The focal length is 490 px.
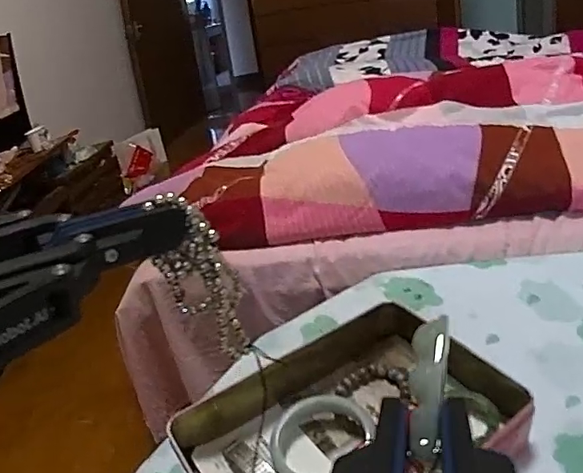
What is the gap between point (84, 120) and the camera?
2790mm

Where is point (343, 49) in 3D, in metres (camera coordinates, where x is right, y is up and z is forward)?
(0.185, 0.785, 1.946)

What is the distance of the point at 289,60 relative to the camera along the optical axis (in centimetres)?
321.5

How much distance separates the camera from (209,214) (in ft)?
3.046

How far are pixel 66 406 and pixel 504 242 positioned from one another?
1313 millimetres

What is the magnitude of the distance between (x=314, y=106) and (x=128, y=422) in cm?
95.2

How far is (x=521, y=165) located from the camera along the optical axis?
2.637 feet

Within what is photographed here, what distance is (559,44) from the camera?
173.0cm

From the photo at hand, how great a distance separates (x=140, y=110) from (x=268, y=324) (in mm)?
2958

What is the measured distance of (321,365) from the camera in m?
0.364

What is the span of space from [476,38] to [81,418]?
2.037 m

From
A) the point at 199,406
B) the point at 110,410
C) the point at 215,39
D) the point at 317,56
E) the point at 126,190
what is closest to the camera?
the point at 199,406

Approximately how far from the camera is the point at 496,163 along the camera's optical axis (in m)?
0.814

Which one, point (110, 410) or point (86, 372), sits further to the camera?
point (86, 372)

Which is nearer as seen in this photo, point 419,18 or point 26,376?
point 26,376

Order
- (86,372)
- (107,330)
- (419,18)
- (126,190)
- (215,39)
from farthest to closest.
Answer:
(215,39)
(419,18)
(126,190)
(107,330)
(86,372)

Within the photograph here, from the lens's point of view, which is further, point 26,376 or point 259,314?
point 26,376

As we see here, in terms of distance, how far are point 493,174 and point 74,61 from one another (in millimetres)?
2726

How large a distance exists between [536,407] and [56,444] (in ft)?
4.407

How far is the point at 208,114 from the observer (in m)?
4.325

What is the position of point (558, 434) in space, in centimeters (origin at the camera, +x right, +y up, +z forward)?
(17.6, -13.4, 27.5)

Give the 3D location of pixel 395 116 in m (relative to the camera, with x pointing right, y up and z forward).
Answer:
(0.213, 0.260, 1.016)

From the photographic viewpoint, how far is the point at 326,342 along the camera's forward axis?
0.357 meters
